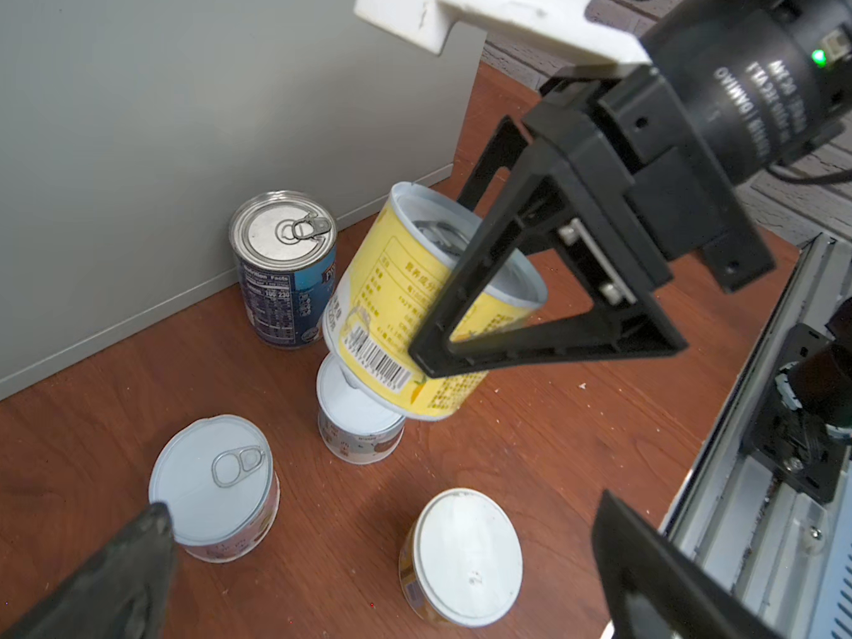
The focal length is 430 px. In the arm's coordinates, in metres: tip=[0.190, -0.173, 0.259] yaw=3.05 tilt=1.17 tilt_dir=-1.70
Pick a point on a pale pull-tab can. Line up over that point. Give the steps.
Pale pull-tab can: at (212, 485)
Spot straight below the gripper: (344, 619)
Offset right in the image ≈ -0.089 m
Offset up in the image ≈ 0.060 m
Image right, in the arm's axes = (cos(yaw), sin(yaw)) = (cos(3.05), sin(3.05)) = (-0.996, 0.091)
Image up, in the arm's axes = (-sin(yaw), cos(yaw)) = (-0.091, -0.996)
Move = offset right · image right + offset up · image up = -0.089 · (-0.996, 0.091) + 0.060 · (-0.091, -0.996) = (0.083, -0.068) m
Target = tip + move = (0.190, -0.173) + (0.083, -0.068) = (0.273, -0.241) m
Distance to move = √(0.083² + (-0.068)²) = 0.107 m
Lined up already (within 0.02 m)? 0.107 ≥ 0.02, so no
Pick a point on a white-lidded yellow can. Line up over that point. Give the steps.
White-lidded yellow can: at (466, 554)
Spot straight below the gripper: (344, 619)
Offset right in the image ≈ 0.069 m
Offset up in the image ≈ 0.023 m
Image right, in the arm's axes = (cos(yaw), sin(yaw)) = (cos(3.05), sin(3.05)) = (-0.996, 0.091)
Image up, in the arm's axes = (-sin(yaw), cos(yaw)) = (-0.091, -0.996)
Move = offset right · image right + offset up · image up = 0.069 · (-0.996, 0.091) + 0.023 · (-0.091, -0.996) = (-0.071, -0.017) m
Target = tip + move = (0.190, -0.173) + (-0.071, -0.017) = (0.119, -0.190) m
Distance to move = √((-0.071)² + (-0.017)²) = 0.073 m
Lined up already (within 0.02 m)? 0.073 ≥ 0.02, so no
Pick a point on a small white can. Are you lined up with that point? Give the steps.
Small white can: at (357, 419)
Spot straight below the gripper: (344, 619)
Offset right in the image ≈ 0.003 m
Offset up in the image ≈ 0.104 m
Image right, in the arm's axes = (cos(yaw), sin(yaw)) = (cos(3.05), sin(3.05)) = (-0.996, 0.091)
Image up, in the arm's axes = (-sin(yaw), cos(yaw)) = (-0.091, -0.996)
Move = offset right · image right + offset up · image up = 0.003 · (-0.996, 0.091) + 0.104 · (-0.091, -0.996) = (-0.012, -0.103) m
Target = tip + move = (0.190, -0.173) + (-0.012, -0.103) = (0.178, -0.276) m
Distance to move = √((-0.012)² + (-0.103)²) = 0.104 m
Lined up (within 0.02 m)? 0.104 ≥ 0.02, so no
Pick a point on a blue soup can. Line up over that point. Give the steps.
Blue soup can: at (283, 269)
Spot straight below the gripper: (344, 619)
Offset right in the image ≈ -0.058 m
Offset up in the image ≈ 0.188 m
Image right, in the arm's axes = (cos(yaw), sin(yaw)) = (cos(3.05), sin(3.05)) = (-0.996, 0.091)
Image up, in the arm's axes = (-sin(yaw), cos(yaw)) = (-0.091, -0.996)
Move = offset right · image right + offset up · image up = -0.058 · (-0.996, 0.091) + 0.188 · (-0.091, -0.996) = (0.041, -0.193) m
Target = tip + move = (0.190, -0.173) + (0.041, -0.193) = (0.231, -0.366) m
Distance to move = √(0.041² + (-0.193)²) = 0.197 m
Lined up already (within 0.02 m)? 0.197 ≥ 0.02, so no
